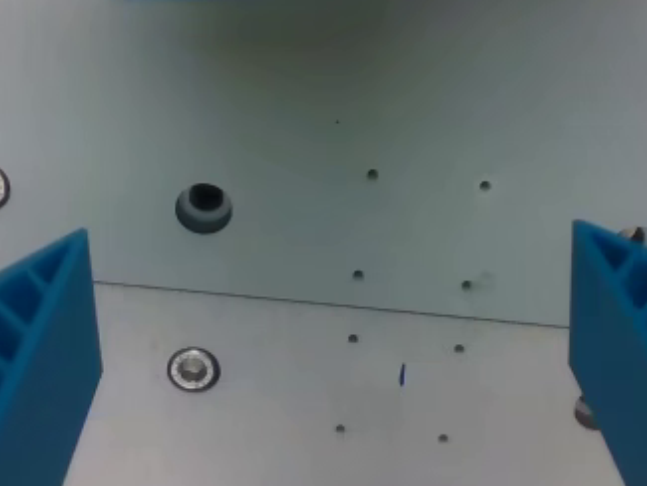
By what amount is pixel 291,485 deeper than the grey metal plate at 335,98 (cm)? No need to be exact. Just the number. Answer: 7
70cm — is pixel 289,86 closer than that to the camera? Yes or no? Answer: Yes
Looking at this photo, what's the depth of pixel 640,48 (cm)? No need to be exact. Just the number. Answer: 36
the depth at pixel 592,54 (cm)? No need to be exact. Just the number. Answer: 36
